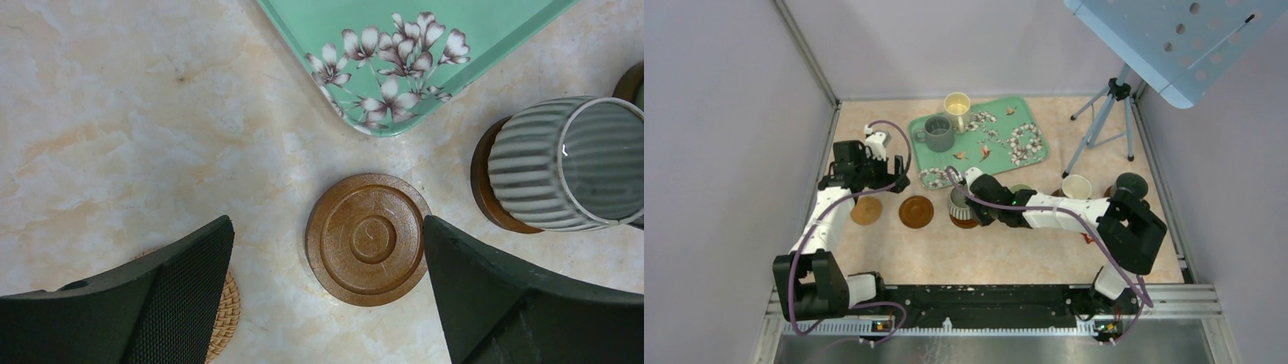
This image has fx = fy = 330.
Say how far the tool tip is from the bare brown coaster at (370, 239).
about 5.1in

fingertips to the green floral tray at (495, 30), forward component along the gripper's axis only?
about 8.1in

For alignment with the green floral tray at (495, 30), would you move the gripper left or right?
right

